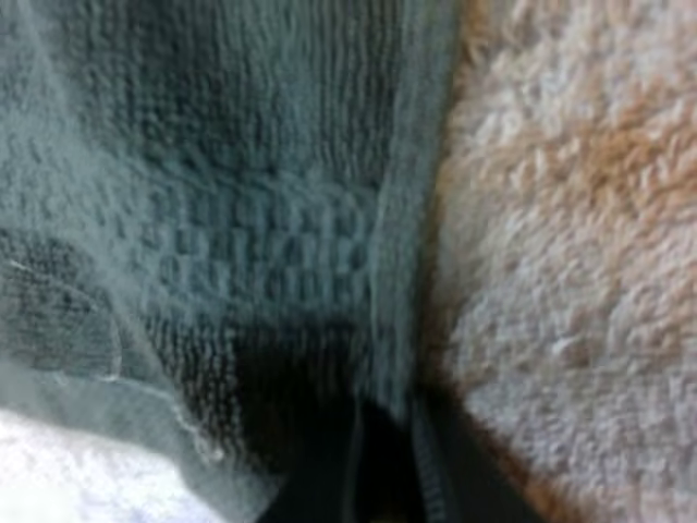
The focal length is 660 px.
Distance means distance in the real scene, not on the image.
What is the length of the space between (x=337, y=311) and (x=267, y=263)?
17 millimetres

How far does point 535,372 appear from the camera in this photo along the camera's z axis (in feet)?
0.418

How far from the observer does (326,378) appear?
0.446 ft

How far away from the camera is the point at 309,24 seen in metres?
0.117

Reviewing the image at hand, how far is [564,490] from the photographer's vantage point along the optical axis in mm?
135

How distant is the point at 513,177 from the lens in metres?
0.114

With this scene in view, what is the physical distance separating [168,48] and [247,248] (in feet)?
0.132

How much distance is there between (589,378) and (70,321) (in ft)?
0.410

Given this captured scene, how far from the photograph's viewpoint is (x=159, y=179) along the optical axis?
0.429 ft

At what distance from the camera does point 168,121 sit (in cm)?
12.7

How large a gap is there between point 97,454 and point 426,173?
0.125m

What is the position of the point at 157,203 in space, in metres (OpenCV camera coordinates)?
(-0.040, -0.014, 0.133)

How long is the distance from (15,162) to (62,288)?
3.3 cm

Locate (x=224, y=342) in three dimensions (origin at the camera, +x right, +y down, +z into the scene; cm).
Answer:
(-2.8, 1.5, 14.1)

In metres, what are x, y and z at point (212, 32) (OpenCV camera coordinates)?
(-0.026, -0.044, 0.123)

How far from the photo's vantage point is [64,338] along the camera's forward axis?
0.568 ft

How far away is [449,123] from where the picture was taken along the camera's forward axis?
117mm

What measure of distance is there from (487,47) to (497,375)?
0.199 feet
